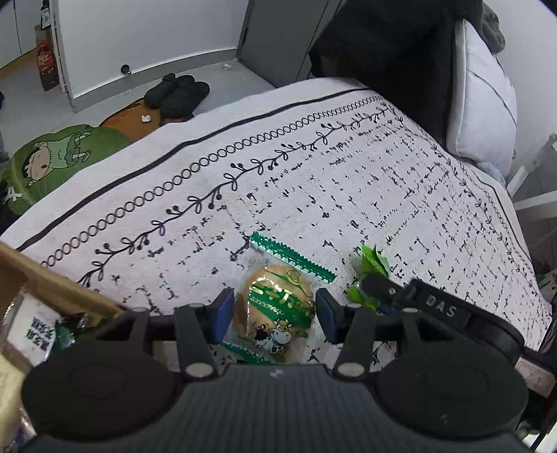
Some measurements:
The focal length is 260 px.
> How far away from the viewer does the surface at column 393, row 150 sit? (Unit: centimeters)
34.5 cm
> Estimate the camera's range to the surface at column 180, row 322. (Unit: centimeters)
8.4 cm
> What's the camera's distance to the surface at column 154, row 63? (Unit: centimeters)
93.4 cm
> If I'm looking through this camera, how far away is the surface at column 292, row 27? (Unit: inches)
35.9 in
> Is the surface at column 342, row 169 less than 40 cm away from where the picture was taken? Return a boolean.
True
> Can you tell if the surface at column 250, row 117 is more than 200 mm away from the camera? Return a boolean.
True
